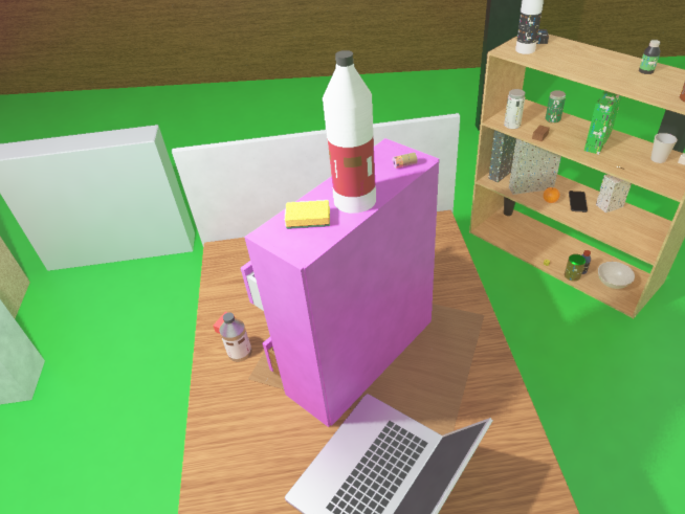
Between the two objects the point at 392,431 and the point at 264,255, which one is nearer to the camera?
the point at 264,255

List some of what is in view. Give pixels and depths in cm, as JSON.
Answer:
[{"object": "sponge", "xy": [307, 215], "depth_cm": 111.0}, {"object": "laptop", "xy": [383, 479], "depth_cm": 128.2}, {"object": "bottle", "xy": [235, 338], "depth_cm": 151.4}]

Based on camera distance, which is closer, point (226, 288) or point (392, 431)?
point (392, 431)

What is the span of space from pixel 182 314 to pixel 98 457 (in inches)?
28.40

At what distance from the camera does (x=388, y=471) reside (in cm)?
129.5

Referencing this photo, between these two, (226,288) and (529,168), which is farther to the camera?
(529,168)

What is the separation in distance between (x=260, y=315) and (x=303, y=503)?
60.6 centimetres

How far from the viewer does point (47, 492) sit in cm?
202.0

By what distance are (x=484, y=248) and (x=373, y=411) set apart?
156.6 centimetres

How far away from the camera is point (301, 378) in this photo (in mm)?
1343

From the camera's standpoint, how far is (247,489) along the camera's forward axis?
1.306 metres

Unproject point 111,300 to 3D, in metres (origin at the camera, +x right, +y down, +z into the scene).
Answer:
(-1.108, 0.212, 2.713)

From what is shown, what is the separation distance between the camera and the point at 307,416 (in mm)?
1437

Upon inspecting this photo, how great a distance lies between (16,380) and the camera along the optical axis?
2.229m

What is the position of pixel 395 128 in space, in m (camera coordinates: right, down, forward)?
(0.167, -0.406, 1.776)

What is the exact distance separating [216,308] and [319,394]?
566 millimetres

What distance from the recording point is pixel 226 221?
194.4 centimetres

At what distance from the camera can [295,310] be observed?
114.6 cm
